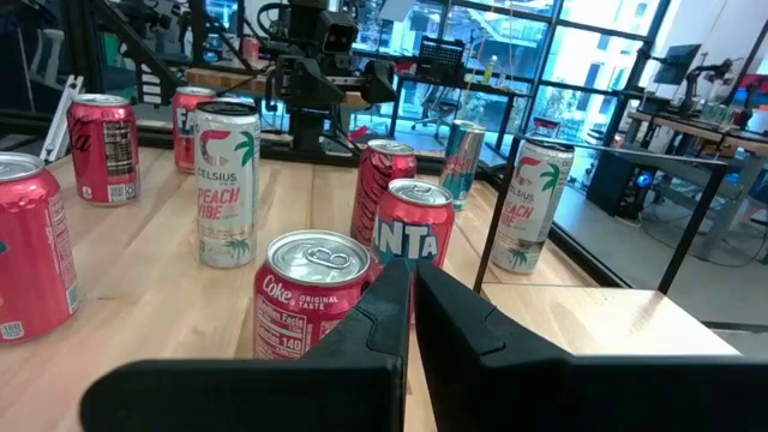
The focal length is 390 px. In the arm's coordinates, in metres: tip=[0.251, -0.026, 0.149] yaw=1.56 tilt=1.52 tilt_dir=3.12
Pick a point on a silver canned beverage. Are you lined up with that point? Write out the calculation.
Silver canned beverage: pixel (228, 127)
Going straight down, the gripper lands: below the picture
Error right in the picture ≈ -0.141 m
Error up in the picture ≈ 0.241 m
Picture right, in the arm's axes = (cos(yaw), sin(yaw)) = (cos(1.56), sin(1.56)) = (0.011, 1.000)
Picture up, in the arm's axes = (-sin(yaw), cos(yaw)) = (-1.000, 0.011)
Move = error right × picture right + error up × picture up = -0.141 × (0.011, 1.000) + 0.241 × (-1.000, 0.011) = (-0.243, -0.138) m
Target = tip + move = (0.251, -0.026) + (-0.243, -0.138) = (0.008, -0.164) m
Length of the move = √((-0.243)² + (-0.138)²) = 0.279 m
Lined up (within 0.02 m)? 0.279 ≥ 0.02, so no
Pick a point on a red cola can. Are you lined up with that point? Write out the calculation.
Red cola can: pixel (388, 160)
Going straight down, the gripper lands: below the picture
Error right in the picture ≈ 0.003 m
Error up in the picture ≈ 0.318 m
Picture right, in the arm's axes = (cos(yaw), sin(yaw)) = (cos(1.56), sin(1.56)) = (0.011, 1.000)
Picture up, in the arm's axes = (-sin(yaw), cos(yaw)) = (-1.000, 0.011)
Move = error right × picture right + error up × picture up = 0.003 × (0.011, 1.000) + 0.318 × (-1.000, 0.011) = (-0.318, 0.006) m
Target = tip + move = (0.251, -0.026) + (-0.318, 0.006) = (-0.067, -0.020) m
Length of the move = √((-0.318)² + 0.006²) = 0.318 m
Lined up (within 0.02 m)? 0.318 ≥ 0.02, so no
